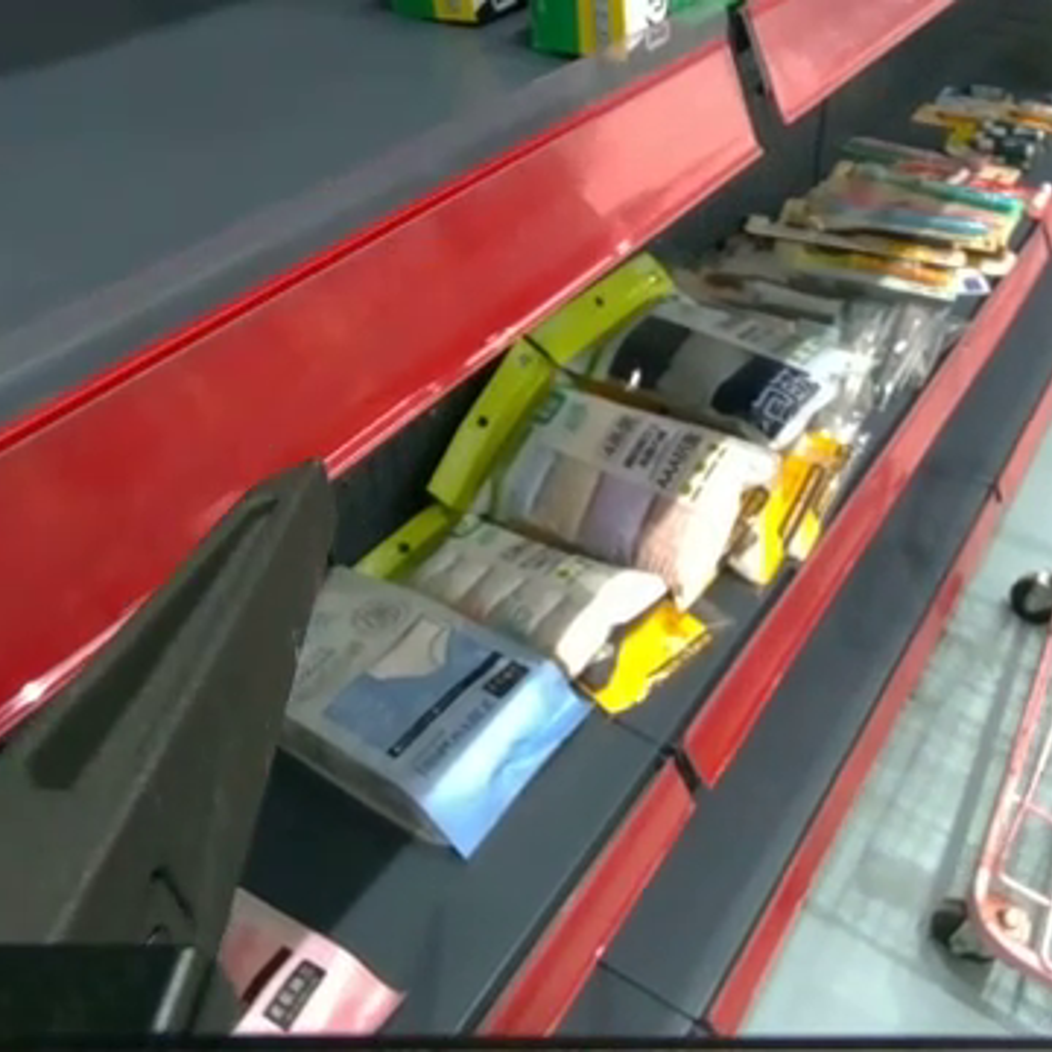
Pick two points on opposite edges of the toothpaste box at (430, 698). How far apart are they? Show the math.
Real span ≈ 12.6 cm
Edges: (376, 808), (469, 622)
Apparent span = √((469 − 376)² + (808 − 622)²) = 208 px
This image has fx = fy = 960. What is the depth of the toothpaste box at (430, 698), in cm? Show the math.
Depth = focal length × real span / apparent span = 960 × 12.6 / 208 = 58.2 cm
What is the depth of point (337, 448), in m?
0.197
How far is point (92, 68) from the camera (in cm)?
27.0
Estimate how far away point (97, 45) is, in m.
0.288
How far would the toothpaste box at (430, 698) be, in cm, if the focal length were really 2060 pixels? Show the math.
Depth = focal length × real span / apparent span = 2060 × 12.6 / 208 = 124.8 cm
